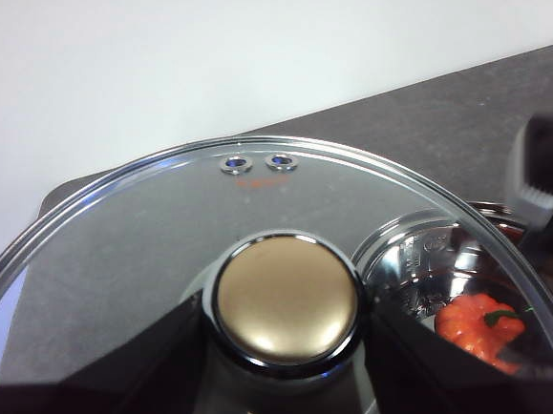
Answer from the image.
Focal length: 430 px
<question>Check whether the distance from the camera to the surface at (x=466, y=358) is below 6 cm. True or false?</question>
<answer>false</answer>
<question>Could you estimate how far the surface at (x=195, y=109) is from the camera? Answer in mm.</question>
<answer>That's 829 mm.</answer>
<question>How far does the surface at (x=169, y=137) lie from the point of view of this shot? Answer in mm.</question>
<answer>About 852 mm from the camera.</answer>
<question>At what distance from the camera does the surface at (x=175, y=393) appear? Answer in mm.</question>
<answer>Roughly 96 mm from the viewpoint.</answer>
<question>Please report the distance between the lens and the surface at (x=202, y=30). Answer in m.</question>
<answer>Somewhere near 0.743 m.</answer>
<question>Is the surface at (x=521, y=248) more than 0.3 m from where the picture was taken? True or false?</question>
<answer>true</answer>
